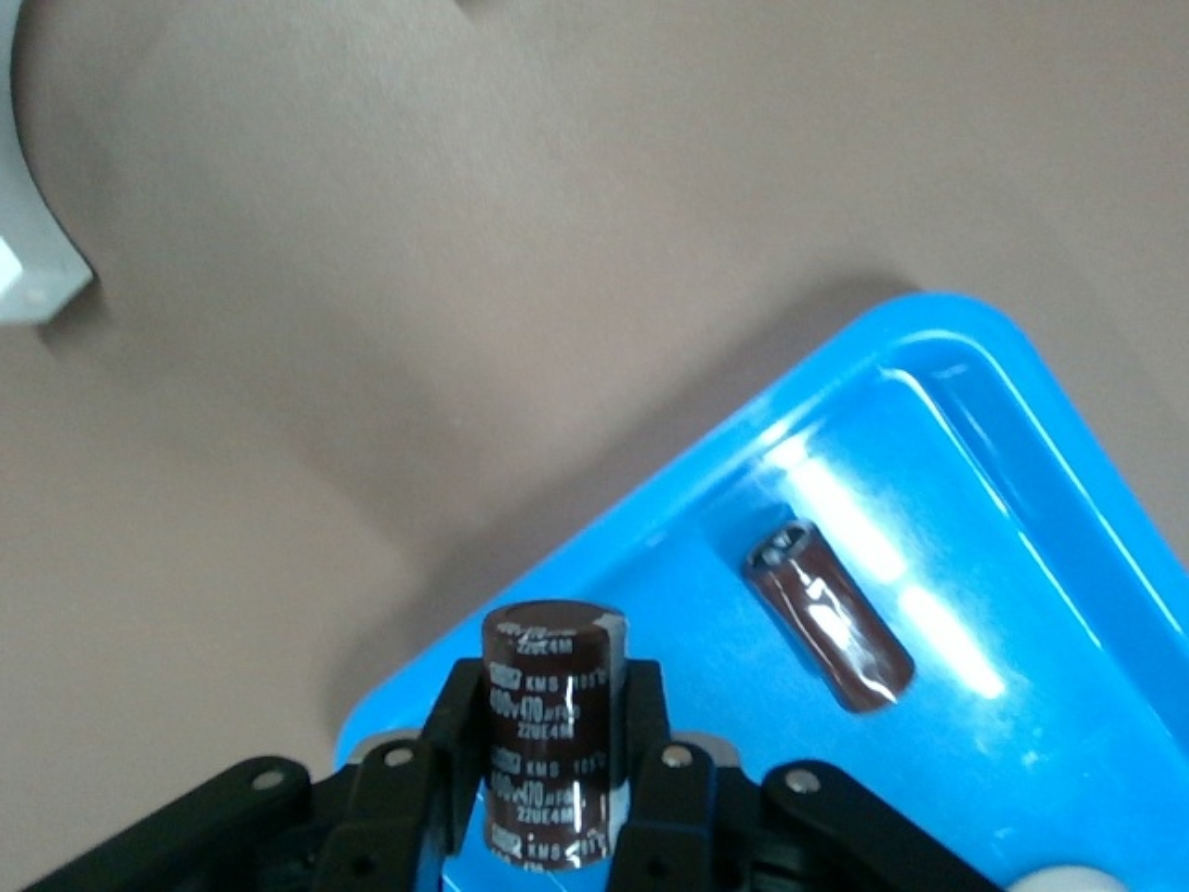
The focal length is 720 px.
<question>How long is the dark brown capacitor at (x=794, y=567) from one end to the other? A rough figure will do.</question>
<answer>66 millimeters</answer>
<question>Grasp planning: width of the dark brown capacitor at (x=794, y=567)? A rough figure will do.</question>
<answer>24 millimeters</answer>
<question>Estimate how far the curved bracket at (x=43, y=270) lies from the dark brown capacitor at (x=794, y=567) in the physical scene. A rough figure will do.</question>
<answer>249 millimeters</answer>
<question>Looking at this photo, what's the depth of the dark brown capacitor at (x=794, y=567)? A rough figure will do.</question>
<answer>227 millimeters</answer>
